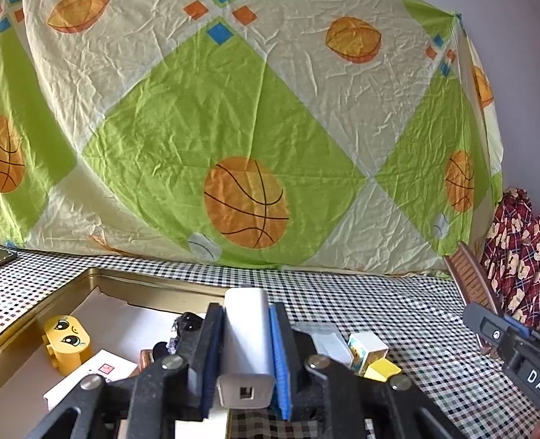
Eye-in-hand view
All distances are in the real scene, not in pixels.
Question: Straight-line distance, the spot at pixel 428,159 to the spot at pixel 56,120? No need to be exact.
Answer: 78 cm.

Question: How long would a straight line from the spot at pixel 41,82 to the spot at pixel 100,334 be? No need to be exact.
Answer: 48 cm.

Question: In this image, is the spot at pixel 358,23 over 80 cm away from the camera?
Answer: No.

